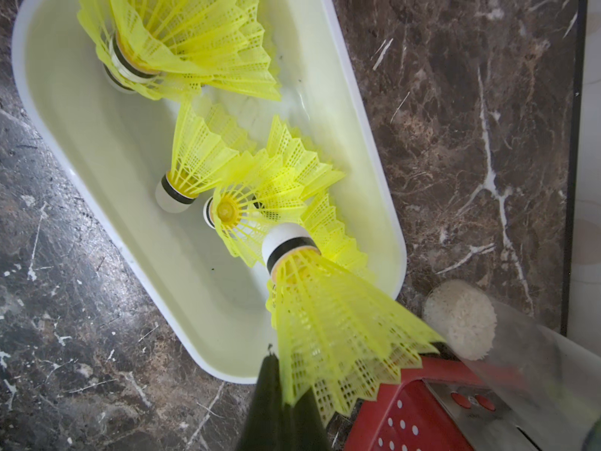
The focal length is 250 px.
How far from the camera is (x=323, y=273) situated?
0.10m

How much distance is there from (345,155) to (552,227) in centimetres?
28.3

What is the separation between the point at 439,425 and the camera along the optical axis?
0.22 m

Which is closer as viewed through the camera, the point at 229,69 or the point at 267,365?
the point at 267,365

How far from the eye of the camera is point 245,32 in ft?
0.44

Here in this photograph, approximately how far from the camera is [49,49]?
11.7 cm

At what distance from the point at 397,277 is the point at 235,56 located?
0.17 m

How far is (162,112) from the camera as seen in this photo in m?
0.18

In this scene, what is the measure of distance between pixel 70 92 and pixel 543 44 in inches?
14.81

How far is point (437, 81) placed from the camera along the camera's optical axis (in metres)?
0.23

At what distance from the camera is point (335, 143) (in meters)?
0.18

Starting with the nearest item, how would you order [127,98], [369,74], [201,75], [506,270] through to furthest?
[201,75] < [127,98] < [369,74] < [506,270]

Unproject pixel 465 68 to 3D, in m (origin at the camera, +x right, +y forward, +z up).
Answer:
(0.144, 0.232, 0.128)

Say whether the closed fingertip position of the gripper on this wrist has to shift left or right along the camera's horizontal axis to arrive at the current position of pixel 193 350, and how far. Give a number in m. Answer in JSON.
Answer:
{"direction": "left", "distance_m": 0.065}

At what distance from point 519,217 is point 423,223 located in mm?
115

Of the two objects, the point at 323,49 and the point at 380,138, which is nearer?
the point at 323,49

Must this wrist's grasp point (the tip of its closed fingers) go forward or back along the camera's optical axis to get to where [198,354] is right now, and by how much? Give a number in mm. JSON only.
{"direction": "forward", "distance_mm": 70}

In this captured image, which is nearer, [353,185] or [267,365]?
[267,365]

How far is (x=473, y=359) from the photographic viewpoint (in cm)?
24.6

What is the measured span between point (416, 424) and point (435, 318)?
9.2cm

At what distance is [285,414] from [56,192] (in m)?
0.23

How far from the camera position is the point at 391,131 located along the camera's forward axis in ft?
0.75

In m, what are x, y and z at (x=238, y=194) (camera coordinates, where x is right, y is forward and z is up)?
(-0.046, 0.183, 0.021)

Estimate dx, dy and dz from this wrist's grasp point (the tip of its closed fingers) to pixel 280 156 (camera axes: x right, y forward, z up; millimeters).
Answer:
(-7, 65, 91)

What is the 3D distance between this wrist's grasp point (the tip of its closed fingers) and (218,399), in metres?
0.21

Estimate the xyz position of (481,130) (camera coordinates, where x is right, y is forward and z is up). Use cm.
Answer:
(17.0, 25.1, 8.3)

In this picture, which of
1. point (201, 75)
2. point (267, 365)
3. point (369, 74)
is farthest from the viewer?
point (369, 74)
